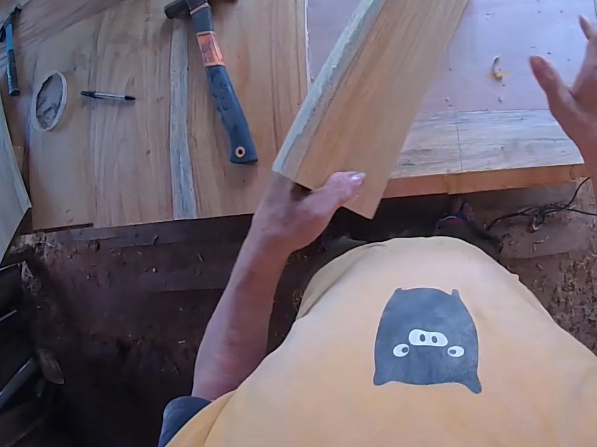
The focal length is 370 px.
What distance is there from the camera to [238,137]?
52.1 centimetres

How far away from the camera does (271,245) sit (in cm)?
35.0

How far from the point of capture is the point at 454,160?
0.491 metres

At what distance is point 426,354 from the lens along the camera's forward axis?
8.73 inches

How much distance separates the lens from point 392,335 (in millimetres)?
249

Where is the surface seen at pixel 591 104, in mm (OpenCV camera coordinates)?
(282, -120, 267)

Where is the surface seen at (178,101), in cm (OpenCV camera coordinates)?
(-20.5, -19.0, 56.2)

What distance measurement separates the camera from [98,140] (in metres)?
0.603

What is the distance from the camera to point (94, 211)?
0.618 meters

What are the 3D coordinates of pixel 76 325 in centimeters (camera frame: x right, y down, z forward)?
(-117.6, 51.1, 161.3)

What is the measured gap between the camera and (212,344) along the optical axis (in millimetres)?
396

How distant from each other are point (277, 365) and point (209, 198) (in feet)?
1.106

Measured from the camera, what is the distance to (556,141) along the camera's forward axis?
45.7 cm
